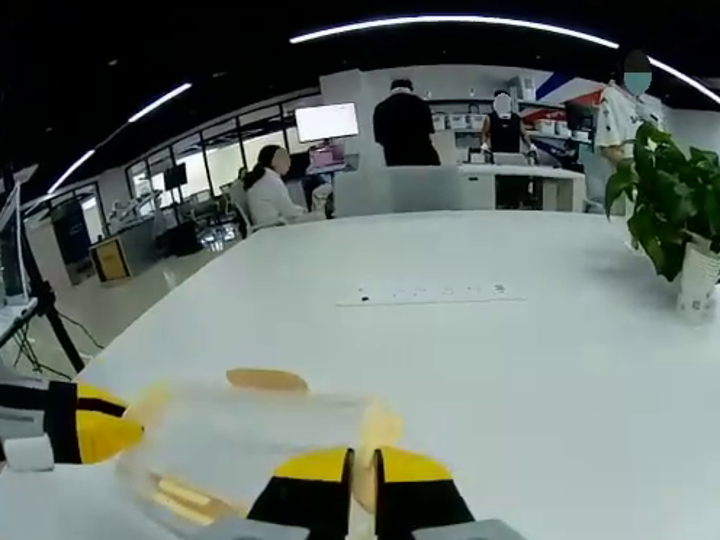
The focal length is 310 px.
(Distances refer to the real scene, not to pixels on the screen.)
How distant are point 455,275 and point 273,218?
6.125 ft

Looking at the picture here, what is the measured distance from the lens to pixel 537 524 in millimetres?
123

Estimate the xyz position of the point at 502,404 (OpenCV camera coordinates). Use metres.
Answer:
(0.131, 0.119, 0.236)

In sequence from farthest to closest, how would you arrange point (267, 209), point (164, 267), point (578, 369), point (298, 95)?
point (298, 95)
point (164, 267)
point (267, 209)
point (578, 369)

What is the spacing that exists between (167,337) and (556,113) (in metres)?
5.448

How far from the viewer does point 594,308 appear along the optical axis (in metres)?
0.343

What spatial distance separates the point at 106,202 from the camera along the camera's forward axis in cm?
411.3

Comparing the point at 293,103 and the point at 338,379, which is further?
the point at 293,103

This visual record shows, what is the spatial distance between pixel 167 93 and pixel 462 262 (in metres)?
4.400

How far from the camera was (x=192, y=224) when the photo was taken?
401.9cm

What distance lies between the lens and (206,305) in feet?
1.740

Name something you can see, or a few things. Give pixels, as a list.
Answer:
- yellow latch (376, 436)
- potted plant (688, 225)
- container (248, 430)

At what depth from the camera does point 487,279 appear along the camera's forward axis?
0.476m

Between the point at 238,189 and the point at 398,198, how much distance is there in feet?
5.353

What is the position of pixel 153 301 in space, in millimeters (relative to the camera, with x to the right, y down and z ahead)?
(-2031, 259, 2493)

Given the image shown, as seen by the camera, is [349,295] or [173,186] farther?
[173,186]

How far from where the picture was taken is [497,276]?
0.479m

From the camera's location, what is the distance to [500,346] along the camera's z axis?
314mm
